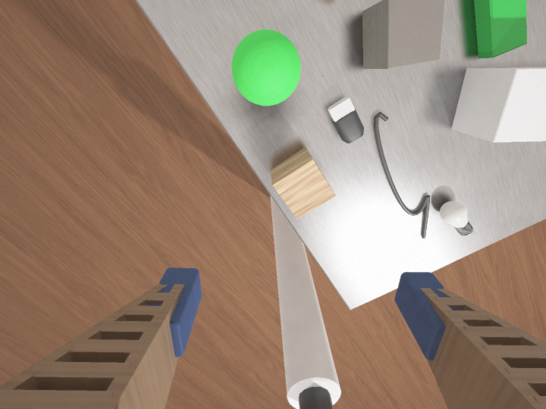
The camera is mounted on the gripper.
- farther of the bulb @ x=456, y=217 and the block @ x=301, y=183: the bulb
- farther of pixel x=23, y=293 and the plug @ x=346, y=120: pixel x=23, y=293
- farther of the ball @ x=265, y=67 and pixel x=186, y=356: pixel x=186, y=356
- farther of pixel x=381, y=120 and pixel x=492, y=283: pixel x=492, y=283
